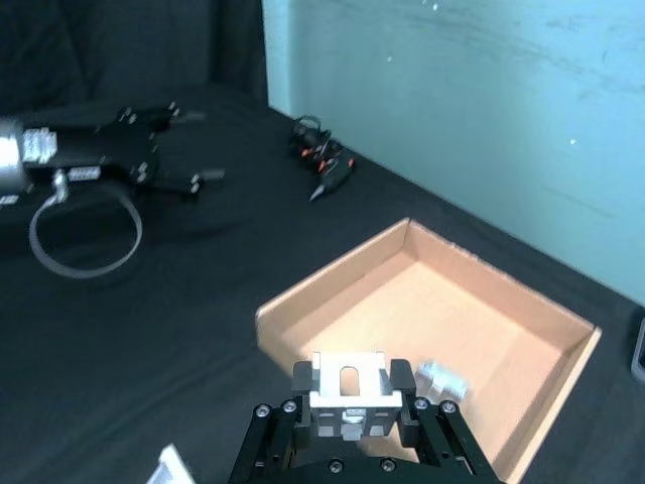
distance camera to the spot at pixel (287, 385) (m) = 0.305
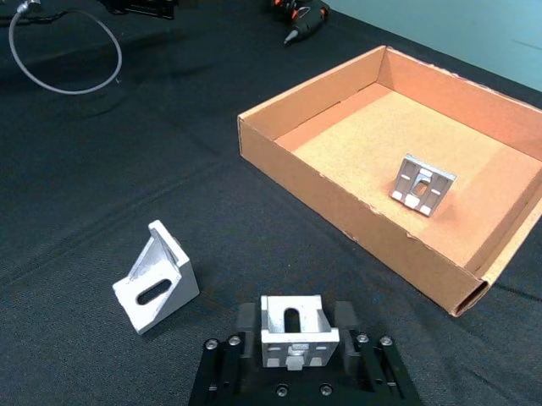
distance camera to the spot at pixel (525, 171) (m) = 0.286
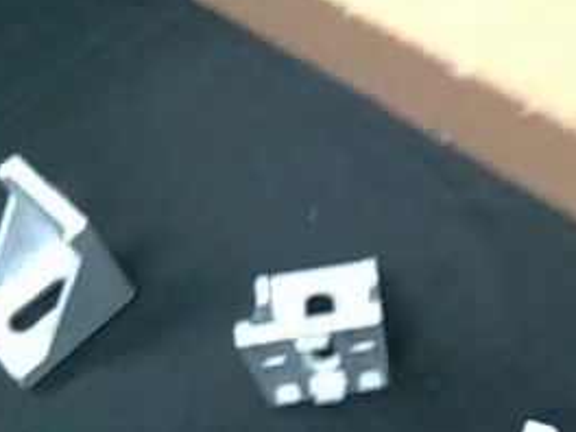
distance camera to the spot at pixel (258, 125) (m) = 0.299
